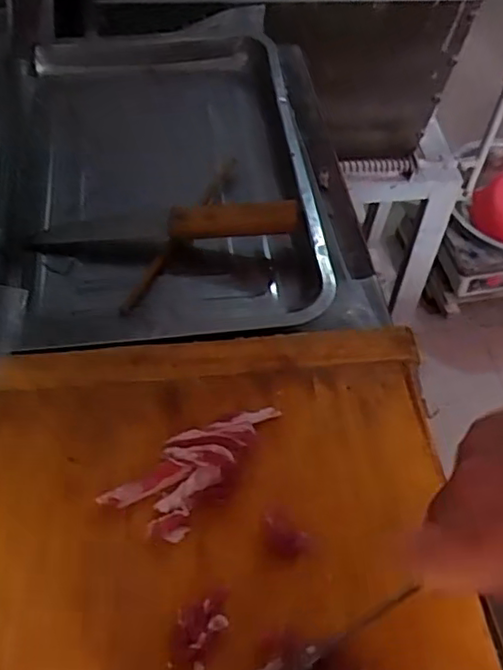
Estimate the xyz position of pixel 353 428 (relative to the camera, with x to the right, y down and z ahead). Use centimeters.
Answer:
(6.7, 6.2, 42.1)

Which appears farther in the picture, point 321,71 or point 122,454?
point 321,71

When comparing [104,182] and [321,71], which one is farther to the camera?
[321,71]

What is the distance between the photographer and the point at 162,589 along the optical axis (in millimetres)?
365

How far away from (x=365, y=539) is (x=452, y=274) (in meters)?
1.20

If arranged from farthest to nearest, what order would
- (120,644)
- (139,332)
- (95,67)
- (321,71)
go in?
(321,71), (95,67), (139,332), (120,644)

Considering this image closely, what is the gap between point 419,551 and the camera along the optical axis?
0.916 feet

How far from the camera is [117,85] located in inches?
26.02

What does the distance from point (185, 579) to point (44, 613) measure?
0.08m

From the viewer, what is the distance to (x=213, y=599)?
1.190 ft

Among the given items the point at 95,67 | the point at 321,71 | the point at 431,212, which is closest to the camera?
the point at 95,67

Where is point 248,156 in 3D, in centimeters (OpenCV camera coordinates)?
(-0.3, -17.5, 61.1)

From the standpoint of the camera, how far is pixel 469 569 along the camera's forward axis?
0.27 m

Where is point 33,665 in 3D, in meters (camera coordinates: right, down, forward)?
(-0.116, 0.175, 0.340)

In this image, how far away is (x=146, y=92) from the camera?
664 millimetres

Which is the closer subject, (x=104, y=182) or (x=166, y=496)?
(x=166, y=496)

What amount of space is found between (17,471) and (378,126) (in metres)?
0.91

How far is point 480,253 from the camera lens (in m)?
1.47

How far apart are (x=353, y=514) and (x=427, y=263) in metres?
0.98

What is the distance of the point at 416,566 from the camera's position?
278 millimetres

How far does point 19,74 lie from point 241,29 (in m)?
0.25

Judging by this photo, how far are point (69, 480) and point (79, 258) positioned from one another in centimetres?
21.6

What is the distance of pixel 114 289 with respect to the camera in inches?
20.45
